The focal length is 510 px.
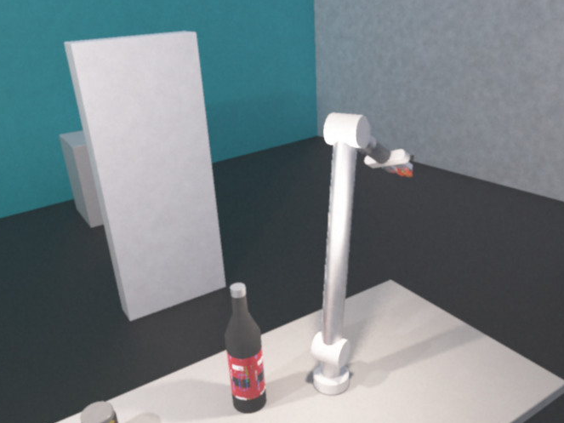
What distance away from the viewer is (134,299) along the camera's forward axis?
2500 mm

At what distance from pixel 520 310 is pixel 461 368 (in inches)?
56.03

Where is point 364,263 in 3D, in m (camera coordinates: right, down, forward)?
(0.474, 0.299, 2.932)

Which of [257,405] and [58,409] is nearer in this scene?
[257,405]

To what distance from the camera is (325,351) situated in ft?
3.670

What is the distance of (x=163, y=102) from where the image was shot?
2.284 meters

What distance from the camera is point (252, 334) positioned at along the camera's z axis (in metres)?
1.046

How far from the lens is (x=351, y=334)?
4.433ft

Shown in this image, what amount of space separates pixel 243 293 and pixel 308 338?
1.287ft

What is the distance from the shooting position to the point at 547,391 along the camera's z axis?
1123 mm

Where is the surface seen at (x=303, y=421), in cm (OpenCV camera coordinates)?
(4.5, 44.9, 108.2)

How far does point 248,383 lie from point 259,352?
0.237ft

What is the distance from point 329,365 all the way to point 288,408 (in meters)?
0.130

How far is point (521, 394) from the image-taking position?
3.668 feet

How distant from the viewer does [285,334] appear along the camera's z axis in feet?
4.486

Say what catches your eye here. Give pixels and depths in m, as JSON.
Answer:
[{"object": "bottle", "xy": [244, 356], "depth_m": 1.050}]
